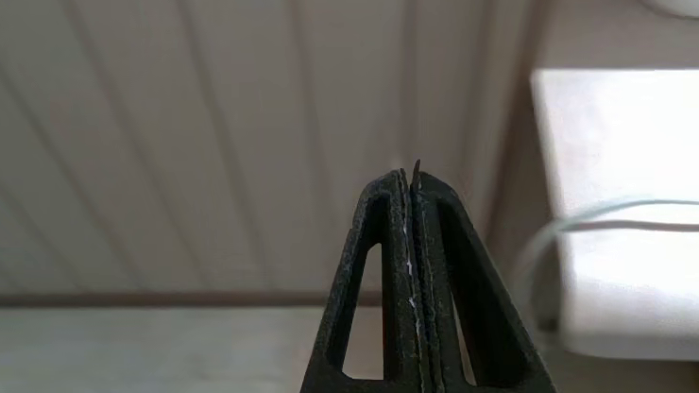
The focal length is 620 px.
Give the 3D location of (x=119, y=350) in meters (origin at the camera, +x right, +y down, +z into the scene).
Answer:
(-0.410, 0.276, 1.079)

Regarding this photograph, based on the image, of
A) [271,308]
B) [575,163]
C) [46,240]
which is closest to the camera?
[575,163]

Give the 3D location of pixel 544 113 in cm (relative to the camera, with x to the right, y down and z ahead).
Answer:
(14.1, -6.0, 44.4)

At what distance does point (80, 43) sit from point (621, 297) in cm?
59.4

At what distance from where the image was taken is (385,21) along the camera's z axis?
0.645m

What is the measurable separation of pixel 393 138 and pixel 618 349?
1.494 ft

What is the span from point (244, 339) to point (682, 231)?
0.843m

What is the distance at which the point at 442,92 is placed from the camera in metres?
0.721

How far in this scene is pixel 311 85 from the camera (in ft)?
2.346

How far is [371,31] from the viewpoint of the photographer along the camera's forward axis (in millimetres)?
654

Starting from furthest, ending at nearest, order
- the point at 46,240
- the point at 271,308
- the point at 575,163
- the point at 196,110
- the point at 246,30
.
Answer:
1. the point at 271,308
2. the point at 46,240
3. the point at 196,110
4. the point at 246,30
5. the point at 575,163

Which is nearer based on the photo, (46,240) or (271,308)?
(46,240)

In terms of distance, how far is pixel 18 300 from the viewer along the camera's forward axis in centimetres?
114.8

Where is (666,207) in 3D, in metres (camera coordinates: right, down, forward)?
(0.202, 0.007, 0.386)

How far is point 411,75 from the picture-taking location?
703 millimetres

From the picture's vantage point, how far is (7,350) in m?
1.097

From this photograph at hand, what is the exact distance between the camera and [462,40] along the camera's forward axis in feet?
2.169

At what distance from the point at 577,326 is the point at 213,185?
0.604m

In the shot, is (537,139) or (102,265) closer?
(537,139)

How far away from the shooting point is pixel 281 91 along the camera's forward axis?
2.373 ft

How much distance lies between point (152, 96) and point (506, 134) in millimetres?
425

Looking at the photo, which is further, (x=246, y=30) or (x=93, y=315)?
(x=93, y=315)

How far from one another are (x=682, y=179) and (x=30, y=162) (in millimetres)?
779
